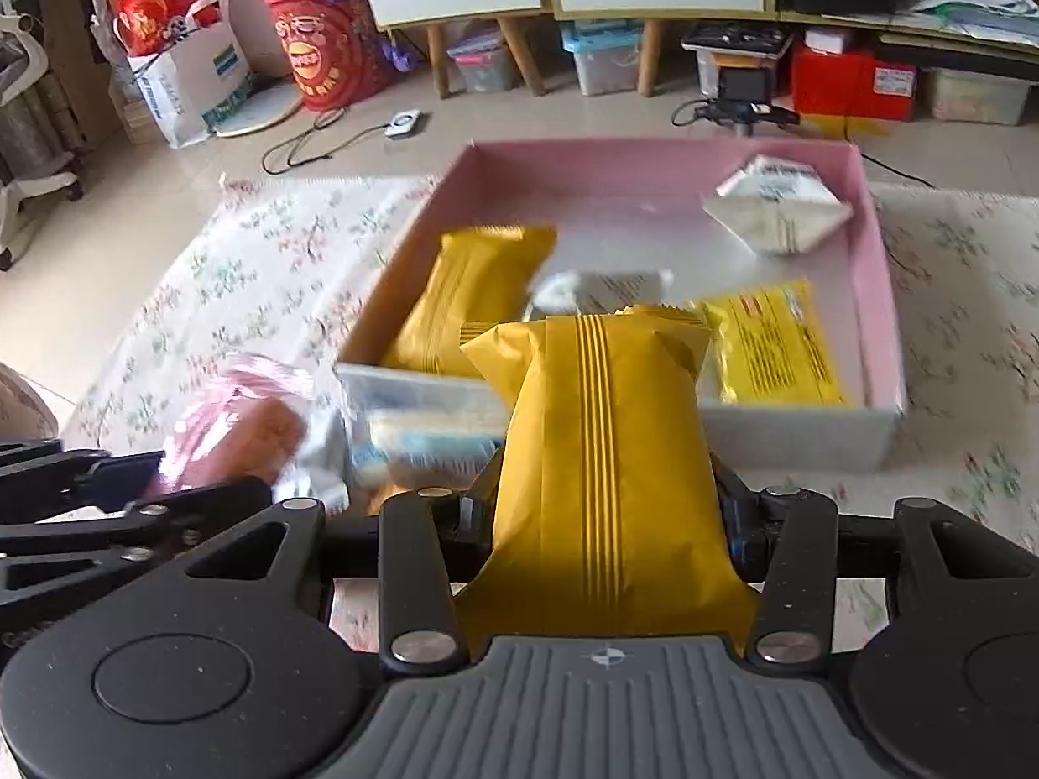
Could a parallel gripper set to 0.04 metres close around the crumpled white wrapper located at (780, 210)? No
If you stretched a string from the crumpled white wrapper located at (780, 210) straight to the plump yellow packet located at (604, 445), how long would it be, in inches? Roughly 9.5 inches
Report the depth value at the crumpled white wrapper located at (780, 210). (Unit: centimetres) Roughly 31.6 centimetres
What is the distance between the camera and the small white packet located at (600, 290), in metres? Roughly 0.274 metres
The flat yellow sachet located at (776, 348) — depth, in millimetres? Roughly 275 millimetres
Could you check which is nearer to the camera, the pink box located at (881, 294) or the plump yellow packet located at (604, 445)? The plump yellow packet
